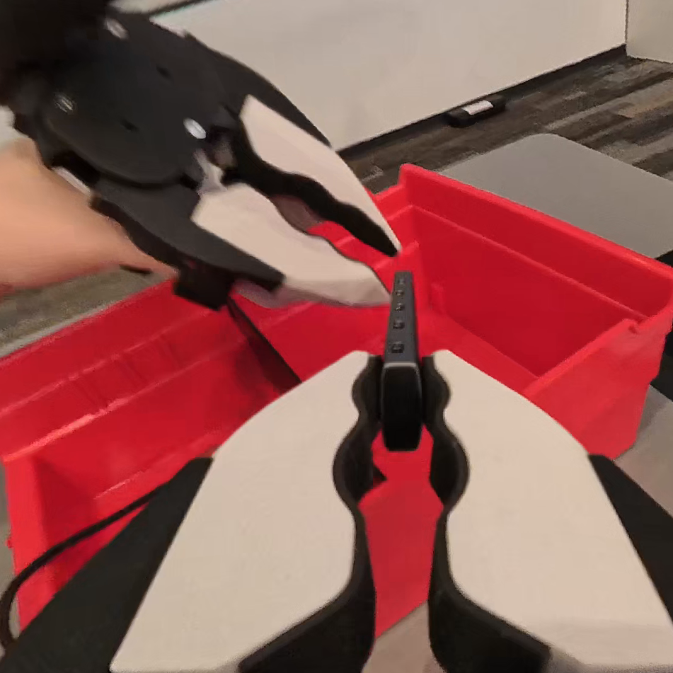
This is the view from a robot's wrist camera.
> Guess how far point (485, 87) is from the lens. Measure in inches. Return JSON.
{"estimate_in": 115.4}
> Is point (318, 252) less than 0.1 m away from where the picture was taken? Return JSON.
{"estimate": false}
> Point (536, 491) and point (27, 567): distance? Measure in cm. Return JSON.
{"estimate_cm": 24.2}
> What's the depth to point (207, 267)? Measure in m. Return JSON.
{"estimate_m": 0.224}
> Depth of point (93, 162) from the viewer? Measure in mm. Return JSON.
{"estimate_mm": 209}
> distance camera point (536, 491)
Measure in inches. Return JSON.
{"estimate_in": 3.2}
